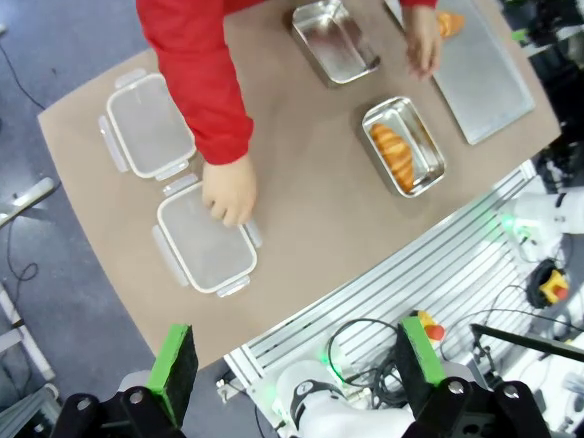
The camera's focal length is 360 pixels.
> Compute the depth of the surface at (571, 173) in camera coordinates. Tell me briefly.
1.78 m or so.
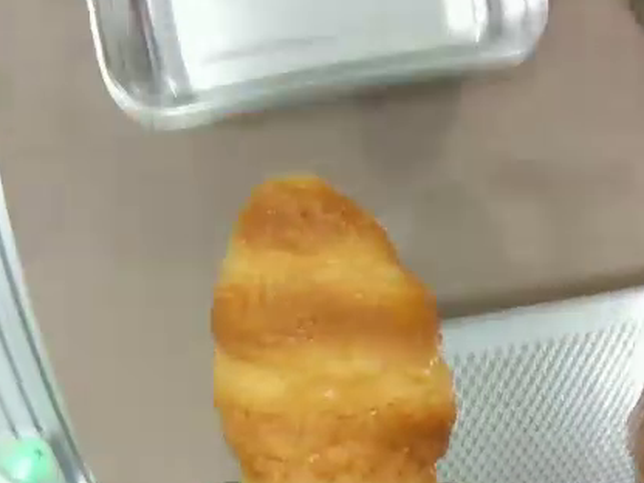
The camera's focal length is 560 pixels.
> Compute the depth of the croissant near (330, 378) in camera coordinates. Tell me briefly.
0.09 m or so.
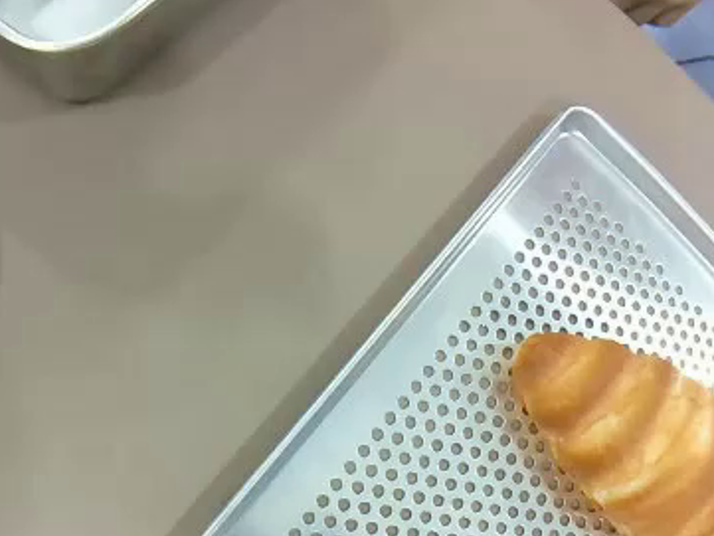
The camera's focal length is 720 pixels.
> Compute the depth of the perforated tray near (358, 487) in camera coordinates. Tell me briefly.
0.26 m or so.
